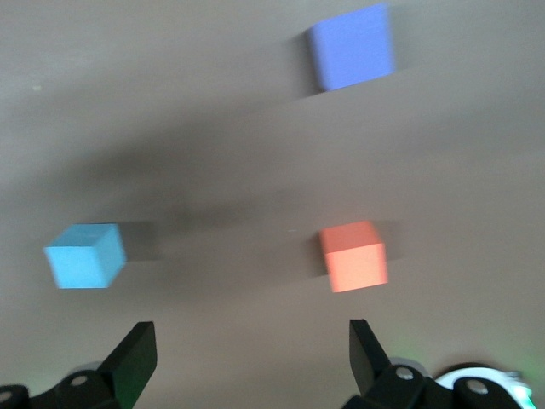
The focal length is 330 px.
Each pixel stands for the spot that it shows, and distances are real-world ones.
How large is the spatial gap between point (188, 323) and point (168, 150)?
0.900ft

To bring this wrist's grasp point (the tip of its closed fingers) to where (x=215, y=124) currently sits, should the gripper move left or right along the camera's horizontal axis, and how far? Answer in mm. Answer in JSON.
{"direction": "left", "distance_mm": 58}

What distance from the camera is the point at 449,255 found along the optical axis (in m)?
0.46

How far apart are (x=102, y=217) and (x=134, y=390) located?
357 millimetres

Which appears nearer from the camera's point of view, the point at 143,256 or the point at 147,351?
the point at 147,351

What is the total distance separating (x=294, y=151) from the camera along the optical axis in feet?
1.28

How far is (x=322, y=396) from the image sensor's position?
0.58 metres

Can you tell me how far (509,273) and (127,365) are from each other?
0.53 metres

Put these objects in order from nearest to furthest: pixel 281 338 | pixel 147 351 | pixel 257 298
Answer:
pixel 147 351
pixel 257 298
pixel 281 338

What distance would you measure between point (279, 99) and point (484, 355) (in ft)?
1.74

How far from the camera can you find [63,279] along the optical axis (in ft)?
1.31

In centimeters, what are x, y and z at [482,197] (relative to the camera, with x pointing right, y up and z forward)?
(26.5, 1.1, 41.7)

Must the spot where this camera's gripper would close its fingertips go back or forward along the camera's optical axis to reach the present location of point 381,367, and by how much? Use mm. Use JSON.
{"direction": "back", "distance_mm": 51}

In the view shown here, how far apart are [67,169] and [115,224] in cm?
8.9

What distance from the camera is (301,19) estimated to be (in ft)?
1.09

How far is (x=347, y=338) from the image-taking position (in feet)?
1.71

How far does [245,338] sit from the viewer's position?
0.52 m

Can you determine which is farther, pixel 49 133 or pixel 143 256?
pixel 143 256

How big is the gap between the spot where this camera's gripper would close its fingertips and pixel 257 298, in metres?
0.33

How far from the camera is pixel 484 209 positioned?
424 millimetres

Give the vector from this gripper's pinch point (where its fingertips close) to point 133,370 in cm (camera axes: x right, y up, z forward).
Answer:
(-4.3, -0.3, -3.9)

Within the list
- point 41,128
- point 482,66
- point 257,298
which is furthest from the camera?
point 257,298

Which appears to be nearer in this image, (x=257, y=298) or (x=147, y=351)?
(x=147, y=351)

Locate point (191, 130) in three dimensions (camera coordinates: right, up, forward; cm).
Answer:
(-9.7, 8.7, 38.2)

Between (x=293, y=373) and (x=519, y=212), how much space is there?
1.377 feet

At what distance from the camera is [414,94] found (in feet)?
1.19

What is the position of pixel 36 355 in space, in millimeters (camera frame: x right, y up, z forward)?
(-391, -245, 535)
